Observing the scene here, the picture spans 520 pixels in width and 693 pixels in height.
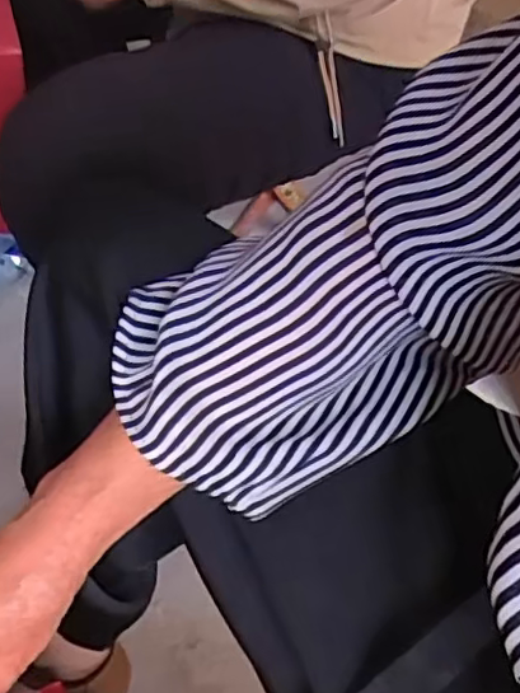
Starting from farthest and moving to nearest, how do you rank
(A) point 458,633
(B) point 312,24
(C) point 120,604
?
(B) point 312,24 > (C) point 120,604 > (A) point 458,633

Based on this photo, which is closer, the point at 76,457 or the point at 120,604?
the point at 76,457

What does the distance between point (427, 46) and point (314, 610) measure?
59.7cm

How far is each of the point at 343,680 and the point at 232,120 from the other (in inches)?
20.18

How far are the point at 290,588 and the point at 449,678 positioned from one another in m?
0.08

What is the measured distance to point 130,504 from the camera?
1.179 feet

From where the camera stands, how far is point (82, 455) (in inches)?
14.32

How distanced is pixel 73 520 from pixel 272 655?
13.4cm

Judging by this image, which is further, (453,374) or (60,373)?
(60,373)

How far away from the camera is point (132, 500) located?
1.181 ft

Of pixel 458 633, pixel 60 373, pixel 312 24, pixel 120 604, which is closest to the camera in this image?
pixel 458 633

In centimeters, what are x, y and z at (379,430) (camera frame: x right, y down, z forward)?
(5.6, 4.0, 36.2)

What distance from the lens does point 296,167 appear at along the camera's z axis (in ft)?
2.50

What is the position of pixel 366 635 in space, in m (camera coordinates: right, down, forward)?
(0.051, 0.138, 0.370)

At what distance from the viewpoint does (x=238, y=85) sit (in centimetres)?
69.9

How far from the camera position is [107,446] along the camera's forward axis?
0.35 metres

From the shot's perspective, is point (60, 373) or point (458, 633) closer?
point (458, 633)

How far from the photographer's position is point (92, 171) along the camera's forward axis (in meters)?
0.67

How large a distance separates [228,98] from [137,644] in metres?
0.54

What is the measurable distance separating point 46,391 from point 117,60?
0.32 meters

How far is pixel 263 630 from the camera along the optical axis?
0.40 m

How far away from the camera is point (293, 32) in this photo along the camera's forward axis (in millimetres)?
705

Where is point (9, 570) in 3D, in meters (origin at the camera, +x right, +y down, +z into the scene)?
(-0.118, 0.105, 0.349)
